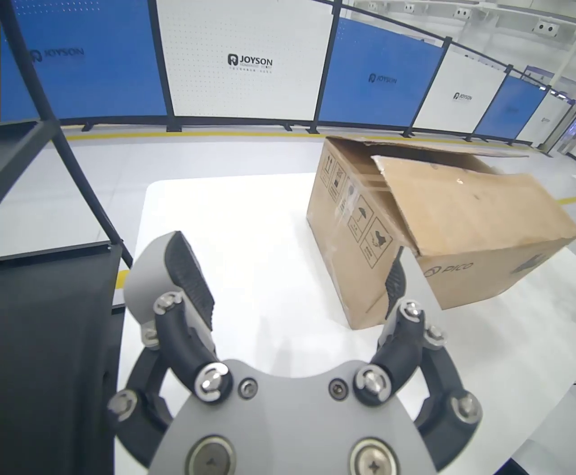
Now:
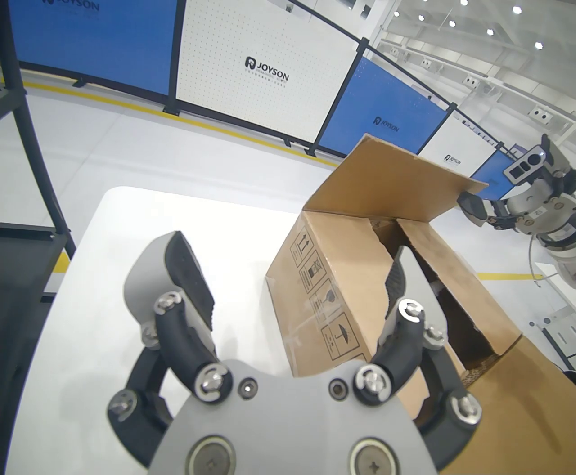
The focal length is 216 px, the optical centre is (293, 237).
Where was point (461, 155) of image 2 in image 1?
[470, 90]
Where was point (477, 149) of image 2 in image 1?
[487, 79]
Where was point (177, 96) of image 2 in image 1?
[175, 113]
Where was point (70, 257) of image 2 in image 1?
[129, 266]
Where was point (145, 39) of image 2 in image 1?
[132, 68]
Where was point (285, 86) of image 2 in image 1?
[271, 72]
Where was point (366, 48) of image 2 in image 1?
[342, 8]
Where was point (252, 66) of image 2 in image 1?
[235, 62]
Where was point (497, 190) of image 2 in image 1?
[518, 118]
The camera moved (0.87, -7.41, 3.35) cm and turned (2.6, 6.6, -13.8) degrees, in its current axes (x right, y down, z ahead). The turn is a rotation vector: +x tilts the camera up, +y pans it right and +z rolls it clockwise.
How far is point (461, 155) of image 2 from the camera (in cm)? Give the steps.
Match in image 1: (470, 90)
Lens distortion: too large to triangulate
Estimated depth ~ 291.7 cm
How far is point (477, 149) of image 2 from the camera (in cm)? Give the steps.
Match in image 1: (487, 79)
Lens distortion: too large to triangulate
Estimated depth ~ 287.5 cm
